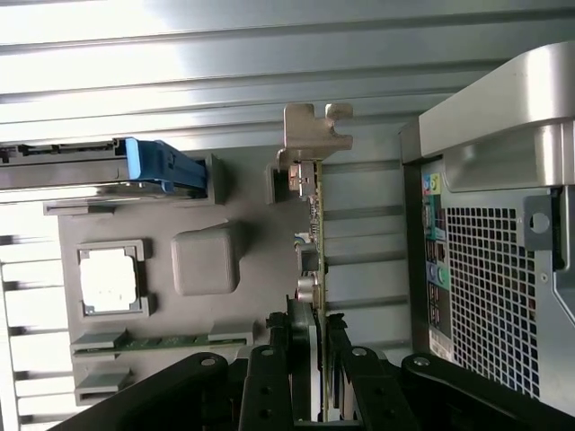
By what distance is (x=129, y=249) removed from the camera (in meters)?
0.289

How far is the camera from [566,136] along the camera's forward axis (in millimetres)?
142

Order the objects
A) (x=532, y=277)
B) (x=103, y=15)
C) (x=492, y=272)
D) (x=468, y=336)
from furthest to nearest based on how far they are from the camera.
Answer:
1. (x=103, y=15)
2. (x=468, y=336)
3. (x=492, y=272)
4. (x=532, y=277)

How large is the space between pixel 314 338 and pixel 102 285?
222mm

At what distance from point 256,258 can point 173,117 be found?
0.139 meters

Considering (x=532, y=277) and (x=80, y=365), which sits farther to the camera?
(x=80, y=365)

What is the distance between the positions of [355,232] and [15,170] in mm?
237

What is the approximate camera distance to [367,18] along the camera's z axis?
11.67 inches

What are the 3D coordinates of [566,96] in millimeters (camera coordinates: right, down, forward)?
(110, -48, 137)

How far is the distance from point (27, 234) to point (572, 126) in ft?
1.246

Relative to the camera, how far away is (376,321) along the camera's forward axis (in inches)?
12.19

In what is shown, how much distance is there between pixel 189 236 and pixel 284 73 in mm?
195

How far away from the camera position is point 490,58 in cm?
30.0

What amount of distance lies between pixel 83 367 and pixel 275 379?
0.289m

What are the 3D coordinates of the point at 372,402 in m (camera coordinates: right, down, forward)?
(0.019, 0.041, 0.079)

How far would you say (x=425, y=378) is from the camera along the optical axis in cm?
9.5

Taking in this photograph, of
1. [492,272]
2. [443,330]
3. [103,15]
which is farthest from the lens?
[103,15]

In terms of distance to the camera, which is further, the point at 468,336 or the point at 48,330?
the point at 48,330

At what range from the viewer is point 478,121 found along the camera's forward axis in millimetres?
177

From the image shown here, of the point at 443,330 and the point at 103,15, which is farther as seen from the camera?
the point at 103,15

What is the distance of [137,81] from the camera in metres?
0.297

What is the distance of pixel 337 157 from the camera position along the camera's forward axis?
303mm

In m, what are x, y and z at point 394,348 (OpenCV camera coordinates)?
(0.095, 0.114, 0.310)
